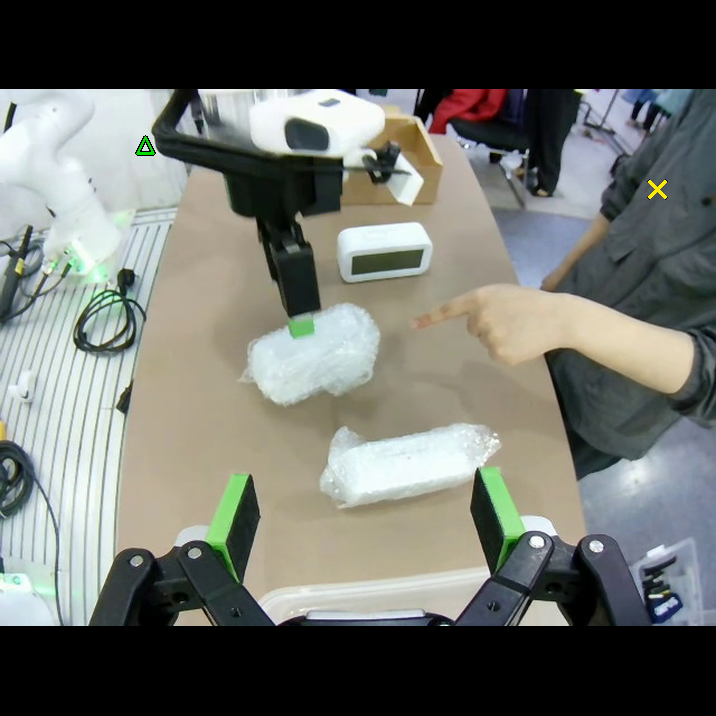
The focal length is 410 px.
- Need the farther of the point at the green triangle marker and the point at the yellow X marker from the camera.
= point at the green triangle marker
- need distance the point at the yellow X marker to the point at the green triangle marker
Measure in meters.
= 1.950
